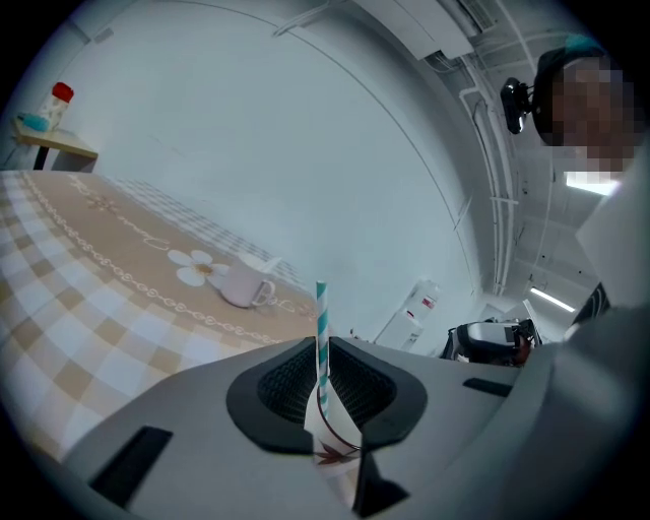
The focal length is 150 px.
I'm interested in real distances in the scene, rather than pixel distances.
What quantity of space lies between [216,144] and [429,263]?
6.815 feet

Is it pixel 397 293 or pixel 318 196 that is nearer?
pixel 318 196

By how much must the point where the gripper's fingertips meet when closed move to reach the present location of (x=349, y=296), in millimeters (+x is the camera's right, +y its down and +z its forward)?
(198, 238, 1125)

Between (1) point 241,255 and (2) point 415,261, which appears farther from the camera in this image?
(2) point 415,261

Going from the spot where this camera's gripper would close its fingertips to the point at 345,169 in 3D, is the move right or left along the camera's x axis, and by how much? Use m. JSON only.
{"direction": "right", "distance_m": 0.129}

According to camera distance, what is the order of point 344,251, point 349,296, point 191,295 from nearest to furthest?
point 191,295 → point 344,251 → point 349,296

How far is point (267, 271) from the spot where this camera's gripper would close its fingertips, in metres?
0.23

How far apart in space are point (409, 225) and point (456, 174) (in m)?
1.08

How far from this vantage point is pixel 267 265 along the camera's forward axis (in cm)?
32.1

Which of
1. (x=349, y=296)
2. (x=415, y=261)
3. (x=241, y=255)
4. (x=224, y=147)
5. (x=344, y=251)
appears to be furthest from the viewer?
(x=415, y=261)

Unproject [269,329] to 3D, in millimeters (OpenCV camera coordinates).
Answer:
(-111, 138, 283)

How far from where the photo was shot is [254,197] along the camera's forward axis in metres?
0.76

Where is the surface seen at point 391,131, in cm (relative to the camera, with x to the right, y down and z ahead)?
(51.9, -100.9, 93.1)

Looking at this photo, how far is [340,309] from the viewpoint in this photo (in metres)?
1.24

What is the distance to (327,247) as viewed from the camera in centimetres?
102.7

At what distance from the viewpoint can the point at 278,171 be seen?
76.6 centimetres

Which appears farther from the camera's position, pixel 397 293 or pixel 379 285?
pixel 397 293

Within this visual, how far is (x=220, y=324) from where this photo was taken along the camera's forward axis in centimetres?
21.3

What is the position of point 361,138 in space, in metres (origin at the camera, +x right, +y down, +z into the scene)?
(0.248, -0.838, 0.874)

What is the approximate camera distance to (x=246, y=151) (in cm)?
66.9

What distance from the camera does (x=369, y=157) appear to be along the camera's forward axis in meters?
0.94

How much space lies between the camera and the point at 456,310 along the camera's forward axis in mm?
2351

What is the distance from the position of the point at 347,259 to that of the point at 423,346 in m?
2.40

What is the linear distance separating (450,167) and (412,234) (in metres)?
1.00

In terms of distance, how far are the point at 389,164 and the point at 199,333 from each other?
136.6 cm

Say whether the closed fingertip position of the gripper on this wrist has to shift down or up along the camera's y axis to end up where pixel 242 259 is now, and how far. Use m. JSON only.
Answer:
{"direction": "up", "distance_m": 0.056}

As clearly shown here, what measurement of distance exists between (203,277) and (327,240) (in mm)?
801
